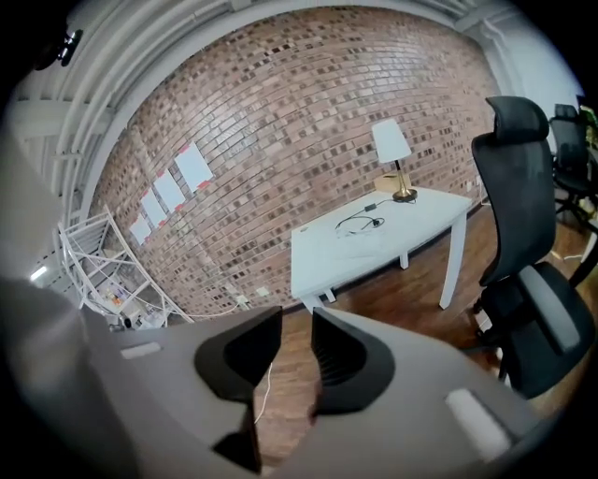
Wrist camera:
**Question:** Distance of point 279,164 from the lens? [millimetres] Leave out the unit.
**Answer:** 820

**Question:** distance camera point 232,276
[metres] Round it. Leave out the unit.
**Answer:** 1.12

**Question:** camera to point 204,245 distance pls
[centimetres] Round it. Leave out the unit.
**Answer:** 101

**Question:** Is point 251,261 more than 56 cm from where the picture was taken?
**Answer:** Yes.

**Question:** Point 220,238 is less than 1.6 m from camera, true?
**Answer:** Yes.

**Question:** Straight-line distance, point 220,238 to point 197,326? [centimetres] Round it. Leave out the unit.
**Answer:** 107

